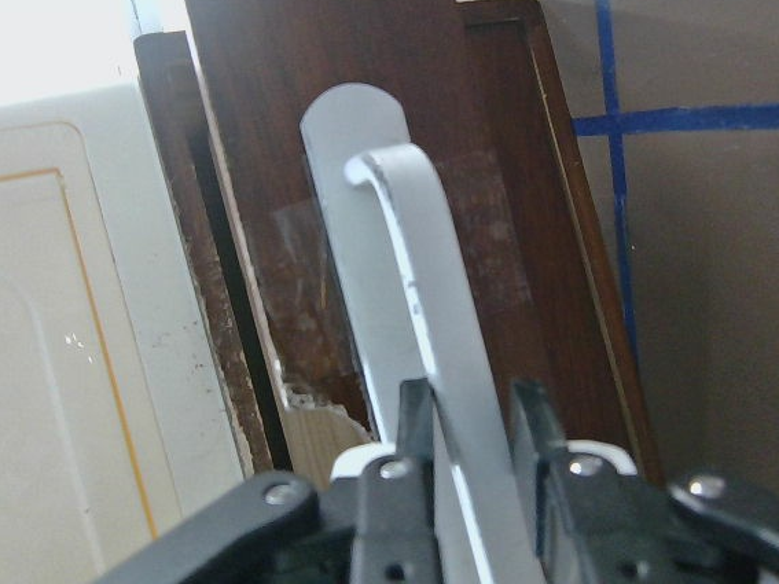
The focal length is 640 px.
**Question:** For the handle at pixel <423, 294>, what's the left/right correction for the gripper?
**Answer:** 12 millimeters to the left

